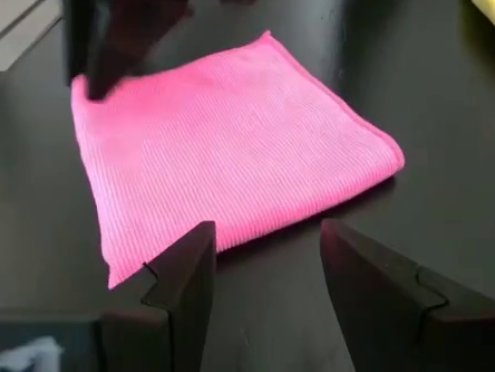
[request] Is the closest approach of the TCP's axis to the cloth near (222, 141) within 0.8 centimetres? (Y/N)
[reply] N
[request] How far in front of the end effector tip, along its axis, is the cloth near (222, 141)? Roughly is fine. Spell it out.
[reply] twelve centimetres
